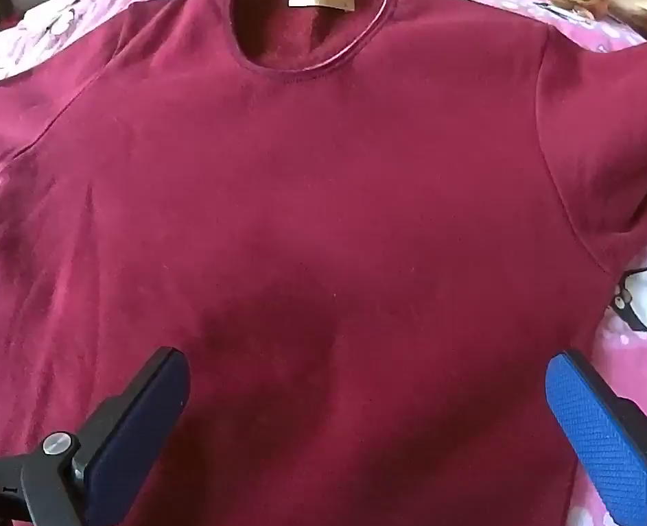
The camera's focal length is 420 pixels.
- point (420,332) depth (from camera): 17 cm
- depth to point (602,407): 8 cm
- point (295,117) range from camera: 23 cm
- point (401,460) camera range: 15 cm
